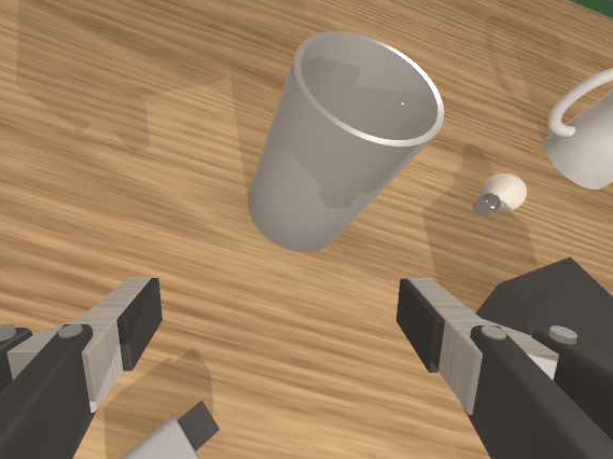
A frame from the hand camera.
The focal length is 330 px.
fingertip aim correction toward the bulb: Right: 16.8 centimeters and up: 0.7 centimeters.
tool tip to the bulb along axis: 14.8 centimeters.
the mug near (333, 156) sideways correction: Right: 2.2 centimeters.
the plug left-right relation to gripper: Left.
